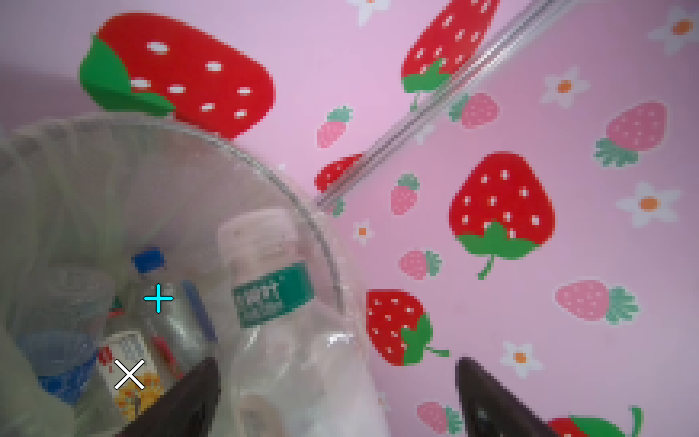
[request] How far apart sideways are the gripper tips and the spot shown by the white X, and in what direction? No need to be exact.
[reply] Close to 232 mm left.
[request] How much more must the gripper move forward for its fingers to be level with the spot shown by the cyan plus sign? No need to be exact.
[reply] Something like 189 mm.
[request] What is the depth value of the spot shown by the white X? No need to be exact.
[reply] It's about 272 mm away.
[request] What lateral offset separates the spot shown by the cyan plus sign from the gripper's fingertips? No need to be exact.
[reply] 232 mm left or so.
